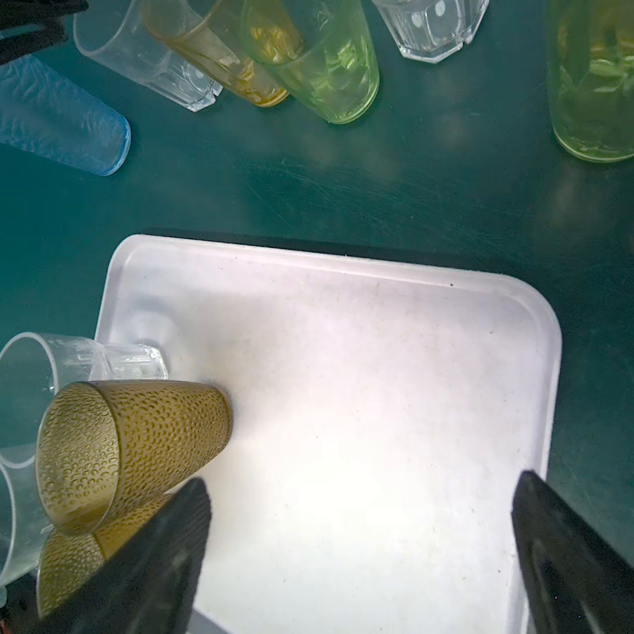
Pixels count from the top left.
hmm, the tray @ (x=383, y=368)... left of my hand or right? right
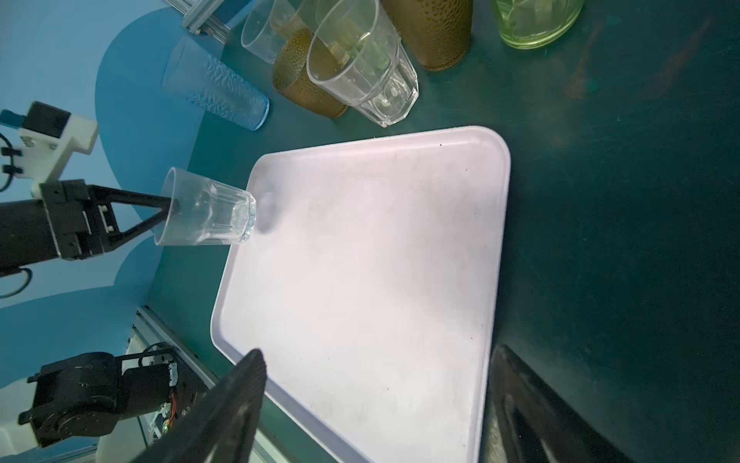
hmm, the pale blue tumbler... left of my hand or right? left
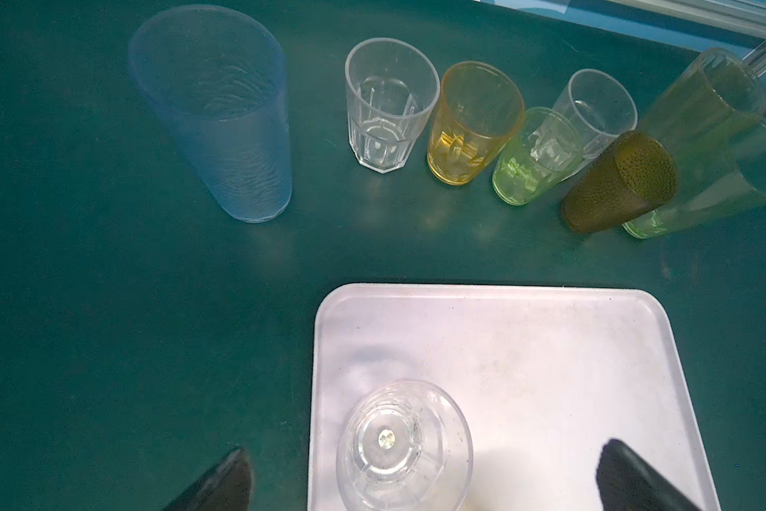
hmm, the tray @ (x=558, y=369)... left of my hand or right? right
